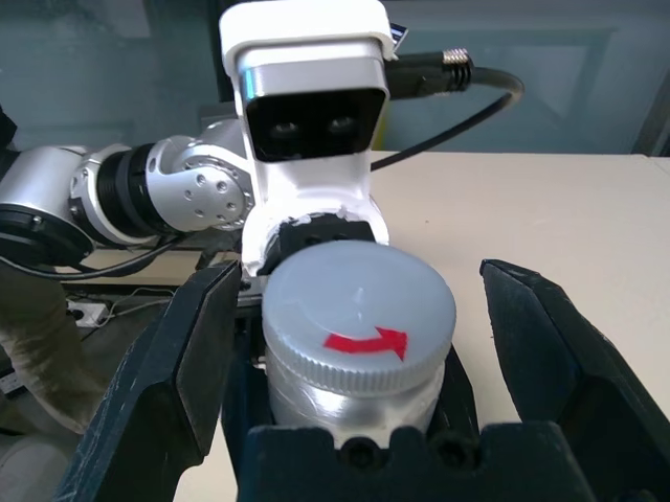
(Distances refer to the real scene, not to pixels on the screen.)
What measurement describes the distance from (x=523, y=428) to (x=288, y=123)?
12.7cm

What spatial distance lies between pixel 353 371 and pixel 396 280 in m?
0.036

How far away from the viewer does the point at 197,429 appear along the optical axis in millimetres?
85

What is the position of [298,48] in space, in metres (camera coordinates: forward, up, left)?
(0.142, 0.071, 0.011)

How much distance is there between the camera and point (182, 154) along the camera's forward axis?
0.819ft

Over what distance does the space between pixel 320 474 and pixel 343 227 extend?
13.1 centimetres

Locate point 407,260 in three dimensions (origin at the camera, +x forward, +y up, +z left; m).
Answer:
(0.131, -0.002, -0.024)

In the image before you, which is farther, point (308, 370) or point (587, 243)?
point (587, 243)

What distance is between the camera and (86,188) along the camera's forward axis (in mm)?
259

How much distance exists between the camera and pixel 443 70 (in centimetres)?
16.9

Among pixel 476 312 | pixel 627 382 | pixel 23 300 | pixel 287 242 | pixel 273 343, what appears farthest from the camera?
pixel 23 300

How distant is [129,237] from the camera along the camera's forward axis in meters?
0.283

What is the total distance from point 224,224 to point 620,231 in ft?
1.575

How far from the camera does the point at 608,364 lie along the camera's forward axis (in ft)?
0.251

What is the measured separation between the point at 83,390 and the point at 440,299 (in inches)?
43.79

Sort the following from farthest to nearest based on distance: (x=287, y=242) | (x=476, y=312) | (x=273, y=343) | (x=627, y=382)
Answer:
(x=476, y=312) > (x=287, y=242) > (x=273, y=343) > (x=627, y=382)

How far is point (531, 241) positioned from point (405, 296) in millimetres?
421

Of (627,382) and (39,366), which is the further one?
(39,366)

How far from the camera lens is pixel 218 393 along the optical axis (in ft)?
0.326

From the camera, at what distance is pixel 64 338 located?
35.16 inches

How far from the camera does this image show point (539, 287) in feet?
0.326

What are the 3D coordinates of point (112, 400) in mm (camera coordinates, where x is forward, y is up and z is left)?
(72, -26, 38)
